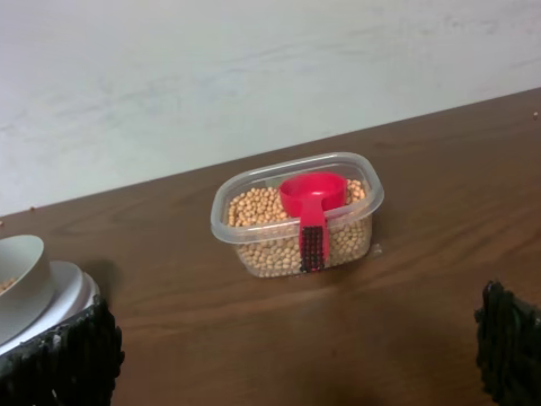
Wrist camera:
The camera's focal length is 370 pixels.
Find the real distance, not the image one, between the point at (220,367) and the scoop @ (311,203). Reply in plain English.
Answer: Around 14.9 cm.
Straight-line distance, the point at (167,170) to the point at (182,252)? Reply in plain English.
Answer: 23.6 cm or so.
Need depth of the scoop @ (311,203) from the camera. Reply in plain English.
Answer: It's 30.9 cm away.
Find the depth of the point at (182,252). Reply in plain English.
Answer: Depth: 43.3 cm.
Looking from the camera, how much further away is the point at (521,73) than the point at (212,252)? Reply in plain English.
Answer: 15.1 cm, approximately.
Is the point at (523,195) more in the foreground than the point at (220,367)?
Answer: No
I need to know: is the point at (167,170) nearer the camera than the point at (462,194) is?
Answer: No
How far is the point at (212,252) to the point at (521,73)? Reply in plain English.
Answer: Roughly 56.4 cm in a straight line.
